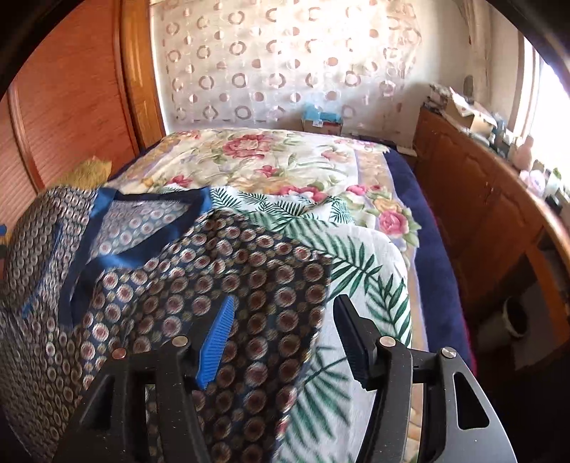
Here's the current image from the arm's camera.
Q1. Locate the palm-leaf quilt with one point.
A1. [367, 256]

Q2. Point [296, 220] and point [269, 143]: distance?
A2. 94.9 cm

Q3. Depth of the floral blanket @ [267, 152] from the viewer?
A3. 99.4 cm

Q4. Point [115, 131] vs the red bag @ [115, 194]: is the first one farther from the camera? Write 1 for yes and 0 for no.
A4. red bag not visible

